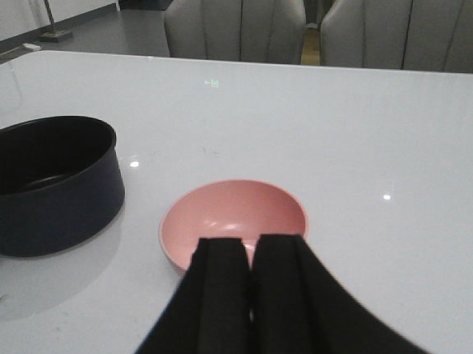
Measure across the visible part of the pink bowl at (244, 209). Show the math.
Actual size ≈ 13.5 cm
Edge pixels: (159, 231), (304, 211)
Size in the image = sqrt((304 - 159)^2 + (231 - 211)^2) = 146 px
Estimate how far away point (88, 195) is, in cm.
41.7
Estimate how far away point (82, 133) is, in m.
0.523
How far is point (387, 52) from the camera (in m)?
1.201
